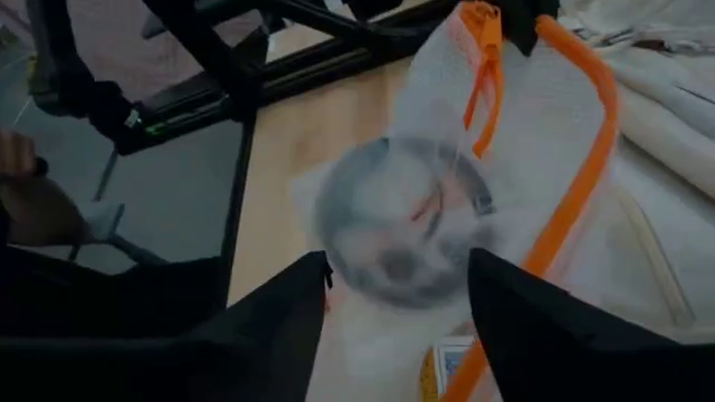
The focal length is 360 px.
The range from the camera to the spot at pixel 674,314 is 201 millimetres.
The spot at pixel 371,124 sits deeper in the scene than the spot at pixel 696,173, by 247 millimetres.
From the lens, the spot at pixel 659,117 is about 232 millimetres away.
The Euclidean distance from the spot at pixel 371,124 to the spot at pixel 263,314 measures 406 millimetres.
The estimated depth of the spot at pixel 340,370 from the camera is 322 millimetres.
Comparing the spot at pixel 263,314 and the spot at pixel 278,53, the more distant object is the spot at pixel 278,53.
